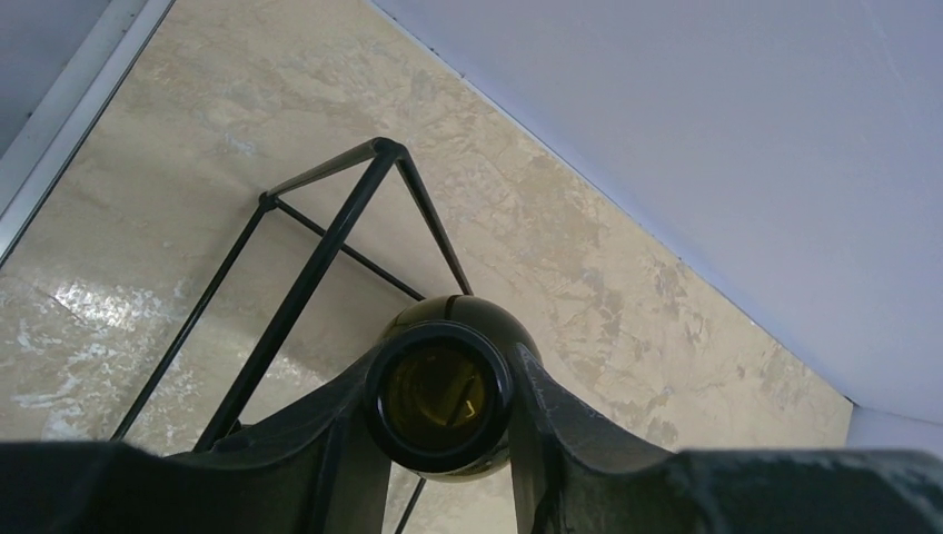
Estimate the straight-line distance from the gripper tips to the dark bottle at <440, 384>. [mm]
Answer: 37
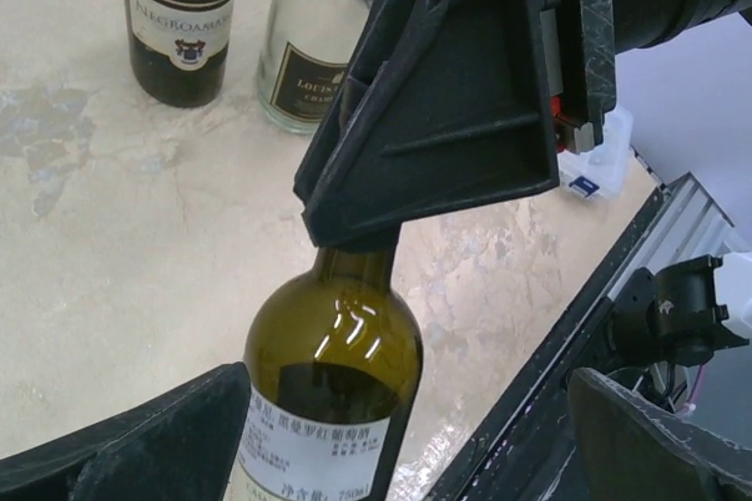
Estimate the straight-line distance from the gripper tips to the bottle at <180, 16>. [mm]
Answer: 352
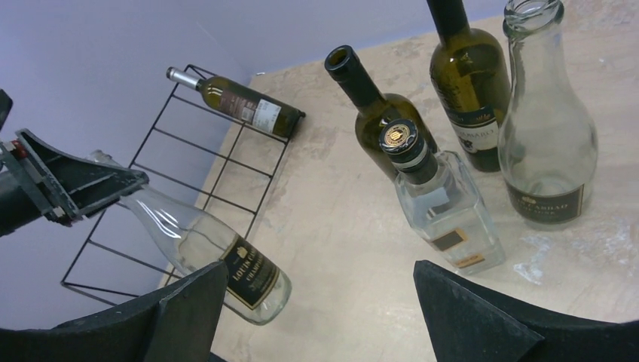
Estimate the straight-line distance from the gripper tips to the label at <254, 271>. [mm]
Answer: 301
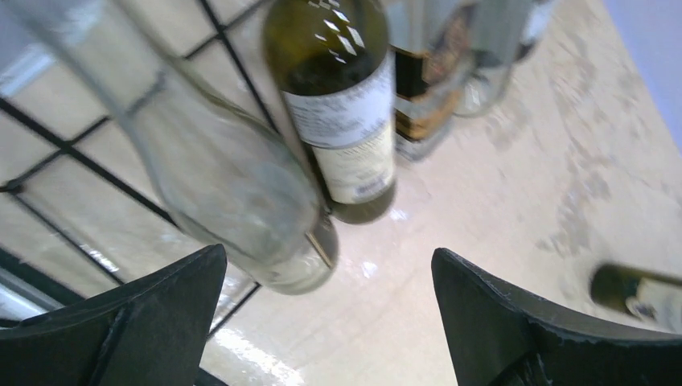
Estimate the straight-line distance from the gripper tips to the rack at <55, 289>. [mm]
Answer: 273
